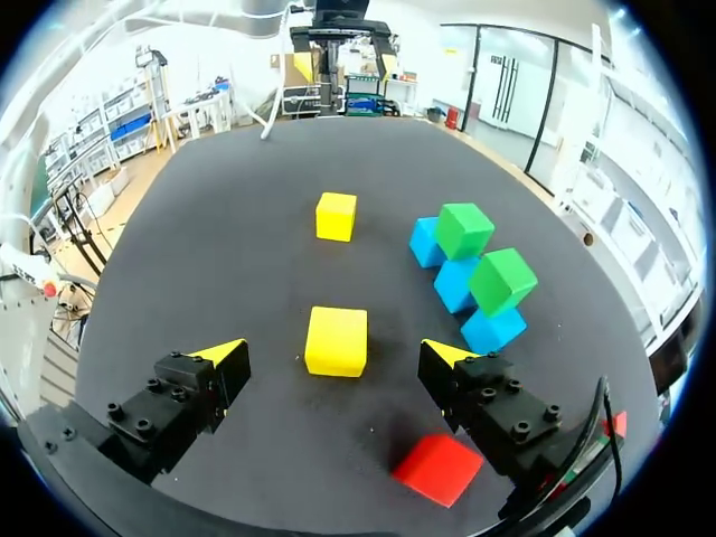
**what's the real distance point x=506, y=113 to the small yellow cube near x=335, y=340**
~426.6 centimetres.

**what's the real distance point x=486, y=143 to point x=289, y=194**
~436.9 centimetres.

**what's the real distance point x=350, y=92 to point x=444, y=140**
~366.9 centimetres.

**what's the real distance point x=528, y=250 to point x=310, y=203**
~25.6 centimetres.

